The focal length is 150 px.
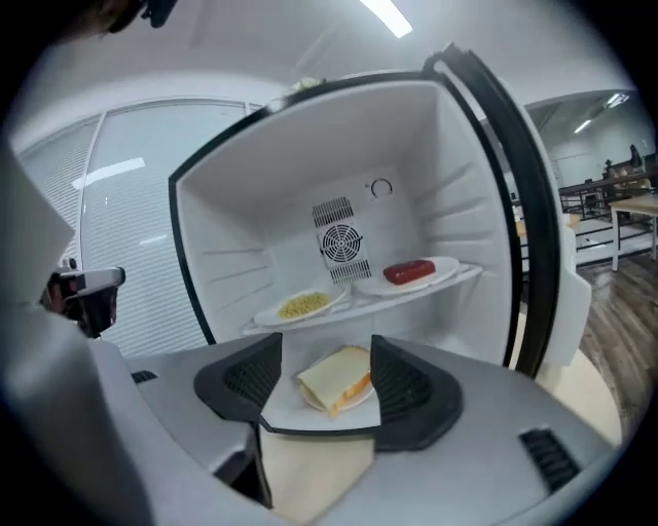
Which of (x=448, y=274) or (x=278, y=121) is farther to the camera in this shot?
(x=448, y=274)

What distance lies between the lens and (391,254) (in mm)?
333

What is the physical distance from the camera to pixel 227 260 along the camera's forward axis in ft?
0.763

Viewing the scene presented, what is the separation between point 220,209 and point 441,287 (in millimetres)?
361

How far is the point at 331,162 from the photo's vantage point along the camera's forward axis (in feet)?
0.826

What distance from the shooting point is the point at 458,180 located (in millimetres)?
154

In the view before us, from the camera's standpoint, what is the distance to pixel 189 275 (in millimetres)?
167

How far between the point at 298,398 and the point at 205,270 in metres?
0.280

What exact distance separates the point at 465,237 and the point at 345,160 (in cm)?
23.6

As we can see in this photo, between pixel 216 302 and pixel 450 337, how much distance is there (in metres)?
0.426

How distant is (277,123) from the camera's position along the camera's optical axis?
0.443 feet

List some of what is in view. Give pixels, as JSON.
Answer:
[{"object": "sandwich", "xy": [334, 381]}]

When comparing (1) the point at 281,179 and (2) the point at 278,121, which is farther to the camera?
(1) the point at 281,179

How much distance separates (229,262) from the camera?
23.6cm

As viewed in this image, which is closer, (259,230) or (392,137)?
(392,137)

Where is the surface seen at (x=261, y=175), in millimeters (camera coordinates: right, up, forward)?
(-105, 141, 218)

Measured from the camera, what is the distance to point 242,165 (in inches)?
7.04

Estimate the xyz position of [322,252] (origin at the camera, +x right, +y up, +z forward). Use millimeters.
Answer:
(-13, 26, 350)
